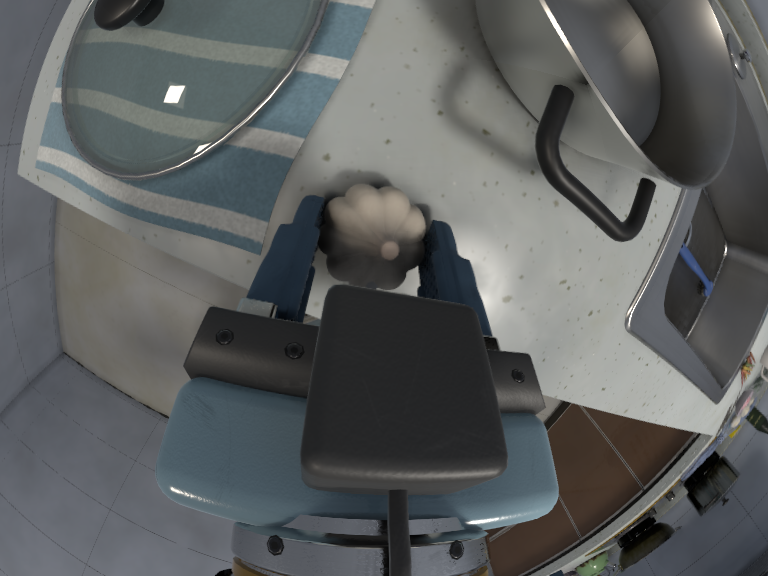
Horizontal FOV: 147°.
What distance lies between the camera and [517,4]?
0.247 feet

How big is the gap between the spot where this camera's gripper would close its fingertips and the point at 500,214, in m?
0.078

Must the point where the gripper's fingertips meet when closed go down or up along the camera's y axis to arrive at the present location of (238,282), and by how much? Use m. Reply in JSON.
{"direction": "down", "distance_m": 0.027}

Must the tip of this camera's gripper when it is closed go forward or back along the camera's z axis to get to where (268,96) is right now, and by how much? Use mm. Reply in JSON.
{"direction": "back", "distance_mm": 31}

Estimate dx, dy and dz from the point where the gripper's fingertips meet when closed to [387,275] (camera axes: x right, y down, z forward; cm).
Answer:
(0.7, 2.5, -1.5)

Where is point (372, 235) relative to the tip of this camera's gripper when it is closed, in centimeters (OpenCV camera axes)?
(0.0, 0.8, -2.8)

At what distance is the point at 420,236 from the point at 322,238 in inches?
1.83

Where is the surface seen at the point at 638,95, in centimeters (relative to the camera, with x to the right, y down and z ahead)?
(19.2, -14.5, 13.4)

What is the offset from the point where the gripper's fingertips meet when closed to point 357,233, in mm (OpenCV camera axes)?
(-6, 7, -25)

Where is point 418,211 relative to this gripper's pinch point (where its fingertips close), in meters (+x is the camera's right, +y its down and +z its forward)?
(0.022, -0.007, -0.013)

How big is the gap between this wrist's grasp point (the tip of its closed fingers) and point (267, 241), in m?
0.062

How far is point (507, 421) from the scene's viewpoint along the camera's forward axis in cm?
6.6

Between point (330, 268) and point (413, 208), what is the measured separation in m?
0.049

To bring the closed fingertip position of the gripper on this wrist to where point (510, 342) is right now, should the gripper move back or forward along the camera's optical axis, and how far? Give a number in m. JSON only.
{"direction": "forward", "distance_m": 0.049}

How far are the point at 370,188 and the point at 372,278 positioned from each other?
0.139 feet

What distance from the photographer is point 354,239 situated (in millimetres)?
131

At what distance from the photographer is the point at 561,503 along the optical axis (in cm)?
102.6

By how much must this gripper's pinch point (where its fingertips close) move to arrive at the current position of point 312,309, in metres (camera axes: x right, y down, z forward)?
(-0.039, 0.044, 0.025)

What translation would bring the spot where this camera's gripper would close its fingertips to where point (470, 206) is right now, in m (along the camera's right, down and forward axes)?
(0.056, -0.017, 0.010)

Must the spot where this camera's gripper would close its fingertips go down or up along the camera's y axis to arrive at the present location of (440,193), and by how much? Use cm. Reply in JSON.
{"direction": "up", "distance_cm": 2.3}
